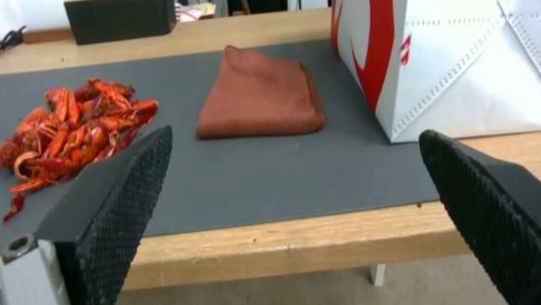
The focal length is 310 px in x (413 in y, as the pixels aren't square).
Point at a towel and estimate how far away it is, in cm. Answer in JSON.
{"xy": [258, 98], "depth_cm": 39.3}
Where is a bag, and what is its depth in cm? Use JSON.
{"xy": [442, 9], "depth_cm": 27.7}
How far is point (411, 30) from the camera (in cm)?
28.3
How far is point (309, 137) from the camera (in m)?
0.347
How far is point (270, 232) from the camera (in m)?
0.250
